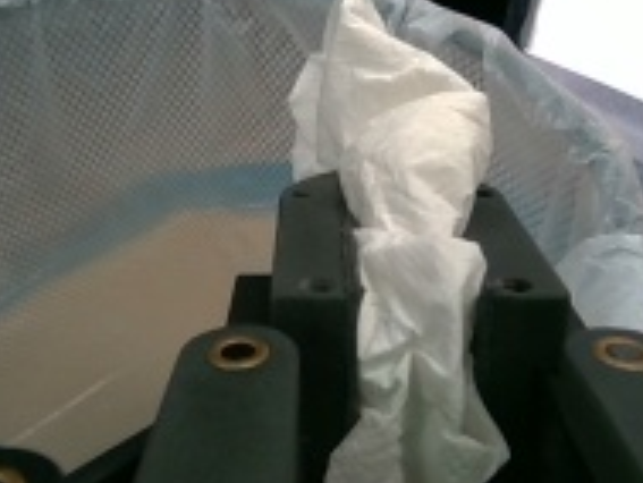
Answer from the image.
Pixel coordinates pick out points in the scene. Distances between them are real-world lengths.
| distance between point (375, 236) and point (83, 59) | 21.5 centimeters |
| point (409, 168) camera distance | 9.6 centimeters |
| depth reading for point (375, 236) | 8.9 centimeters |
| point (62, 35) depth (from camera) | 26.3 centimeters |
| measured distance point (539, 331) to point (5, 212) | 25.1 centimeters |
| point (539, 331) camera range | 7.9 centimeters |
| dist point (62, 35) to point (460, 447) | 23.3 centimeters |
